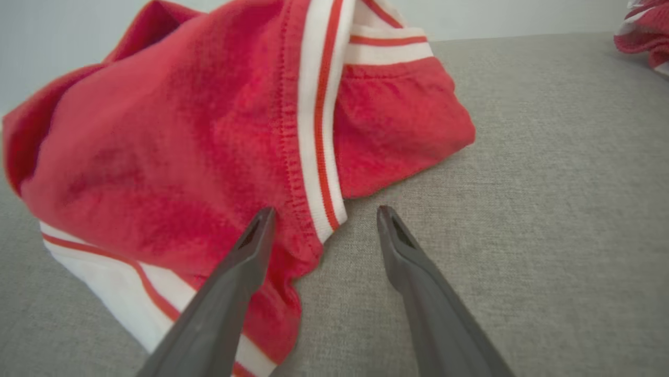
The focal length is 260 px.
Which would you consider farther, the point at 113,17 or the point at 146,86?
the point at 113,17

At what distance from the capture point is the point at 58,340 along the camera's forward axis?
0.415ft

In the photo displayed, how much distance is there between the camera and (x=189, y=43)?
0.266 feet

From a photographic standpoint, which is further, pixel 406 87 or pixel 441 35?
pixel 441 35

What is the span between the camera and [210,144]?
0.09 metres

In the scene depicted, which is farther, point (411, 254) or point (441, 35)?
point (441, 35)

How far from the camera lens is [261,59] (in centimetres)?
8.8

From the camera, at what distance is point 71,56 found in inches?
22.39

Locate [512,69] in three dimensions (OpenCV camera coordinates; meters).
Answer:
(0.146, -0.114, 0.206)

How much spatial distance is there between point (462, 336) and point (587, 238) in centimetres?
9.4

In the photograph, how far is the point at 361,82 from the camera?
106 millimetres

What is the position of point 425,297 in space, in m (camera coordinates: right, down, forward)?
(0.026, 0.025, 0.072)

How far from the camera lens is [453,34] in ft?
1.38

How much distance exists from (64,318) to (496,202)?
0.24 meters

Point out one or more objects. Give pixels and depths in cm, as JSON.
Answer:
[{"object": "garment", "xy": [173, 146], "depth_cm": 8.7}]

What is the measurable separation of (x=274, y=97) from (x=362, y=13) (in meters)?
0.06

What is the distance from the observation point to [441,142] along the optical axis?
125 mm
